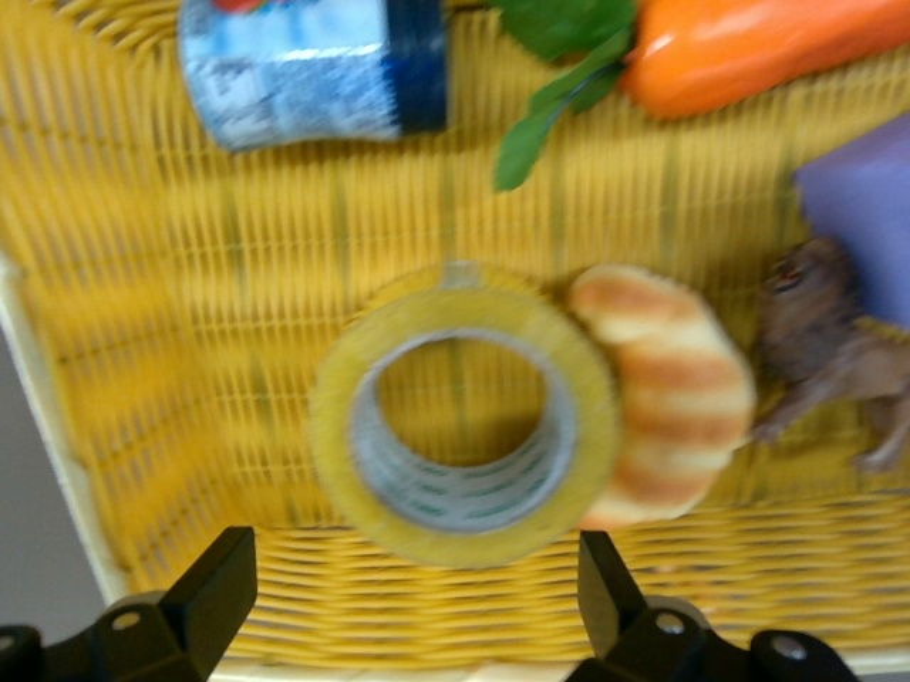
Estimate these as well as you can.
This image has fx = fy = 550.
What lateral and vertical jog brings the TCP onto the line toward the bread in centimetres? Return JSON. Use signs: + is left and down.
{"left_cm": -9.0, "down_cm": -3.4}
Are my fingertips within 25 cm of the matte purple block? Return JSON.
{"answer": true}
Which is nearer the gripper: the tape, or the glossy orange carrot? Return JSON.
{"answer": "tape"}
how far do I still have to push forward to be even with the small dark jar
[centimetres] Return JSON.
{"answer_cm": 2.0}
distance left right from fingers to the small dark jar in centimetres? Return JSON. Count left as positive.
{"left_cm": 3.3}
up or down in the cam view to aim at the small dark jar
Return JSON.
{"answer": "up"}
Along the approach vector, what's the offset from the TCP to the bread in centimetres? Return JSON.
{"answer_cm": 4.5}
